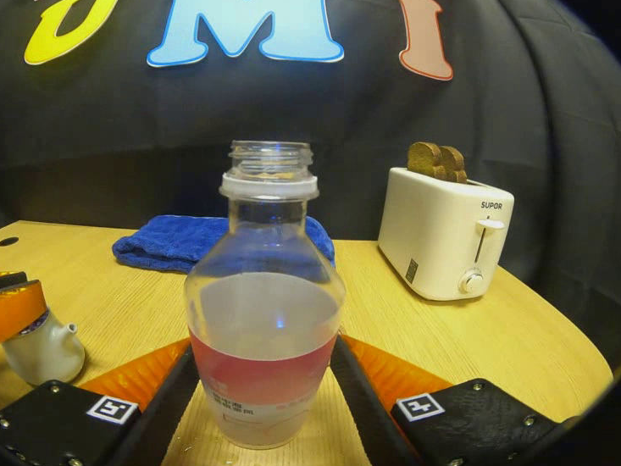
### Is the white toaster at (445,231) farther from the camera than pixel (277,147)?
yes

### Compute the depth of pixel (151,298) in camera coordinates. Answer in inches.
roughly 10.4 inches

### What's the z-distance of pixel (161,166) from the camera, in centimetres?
roughly 41.0 centimetres

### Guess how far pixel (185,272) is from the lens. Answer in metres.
roughly 0.333 metres

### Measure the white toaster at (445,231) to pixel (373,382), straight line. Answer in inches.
roughly 9.3 inches

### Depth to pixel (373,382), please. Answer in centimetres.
roughly 9.5 centimetres

